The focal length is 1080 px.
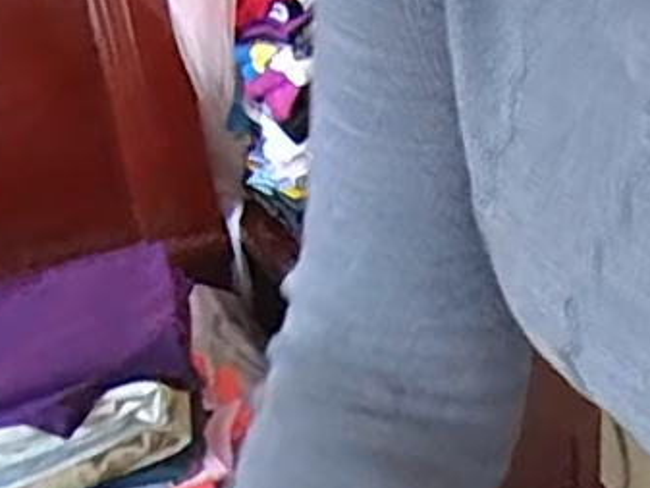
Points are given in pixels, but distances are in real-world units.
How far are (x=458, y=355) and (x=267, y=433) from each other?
0.069m

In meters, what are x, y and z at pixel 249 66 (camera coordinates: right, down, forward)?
(-0.085, -0.201, 1.234)

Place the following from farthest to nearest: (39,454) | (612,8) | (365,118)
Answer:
(39,454), (365,118), (612,8)

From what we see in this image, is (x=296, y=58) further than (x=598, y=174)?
Yes

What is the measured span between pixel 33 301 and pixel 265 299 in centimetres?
38.4

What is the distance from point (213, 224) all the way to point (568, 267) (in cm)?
109.3

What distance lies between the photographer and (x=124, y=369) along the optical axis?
0.975 metres

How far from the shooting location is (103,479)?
39.51 inches

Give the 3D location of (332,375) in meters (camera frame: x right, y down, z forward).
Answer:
(0.003, 0.044, 0.359)

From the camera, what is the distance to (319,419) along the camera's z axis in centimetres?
35.4

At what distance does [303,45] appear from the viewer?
3.834 ft

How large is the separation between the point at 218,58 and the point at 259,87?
66mm

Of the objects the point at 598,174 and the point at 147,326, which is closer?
the point at 598,174

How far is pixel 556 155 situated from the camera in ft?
0.877

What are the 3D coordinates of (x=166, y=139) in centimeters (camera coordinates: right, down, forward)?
(-18.3, -12.1, 127.0)

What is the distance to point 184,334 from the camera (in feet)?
3.378

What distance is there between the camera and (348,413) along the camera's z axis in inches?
13.81

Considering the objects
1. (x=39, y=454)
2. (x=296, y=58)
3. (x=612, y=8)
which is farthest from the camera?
(x=296, y=58)

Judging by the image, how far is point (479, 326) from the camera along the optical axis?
347mm

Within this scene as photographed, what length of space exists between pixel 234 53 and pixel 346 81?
91.2 cm

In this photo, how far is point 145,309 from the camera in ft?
3.326

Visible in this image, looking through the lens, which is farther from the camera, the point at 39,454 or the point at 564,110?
the point at 39,454

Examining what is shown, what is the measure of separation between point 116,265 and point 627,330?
2.876 feet
